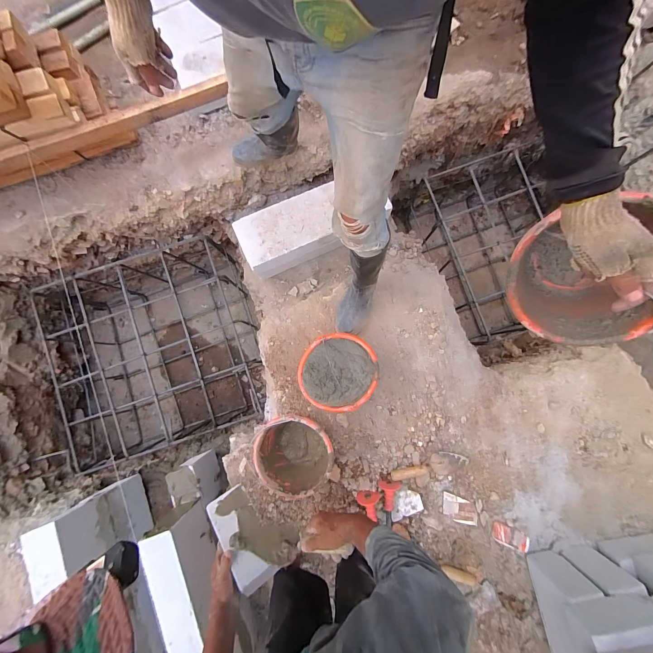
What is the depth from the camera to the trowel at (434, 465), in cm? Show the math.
Opposite edges: (387, 476), (468, 459)
Actual span parallel to the image plane ≈ 28.9 cm
Span in pixels = √((468 − 387)² + (476 − 459)²) = 83 px
Focal length ≈ 300 px
Distance = focal length × actual span / span in pixels = 300 × 28.9 / 83 = 104.5 cm
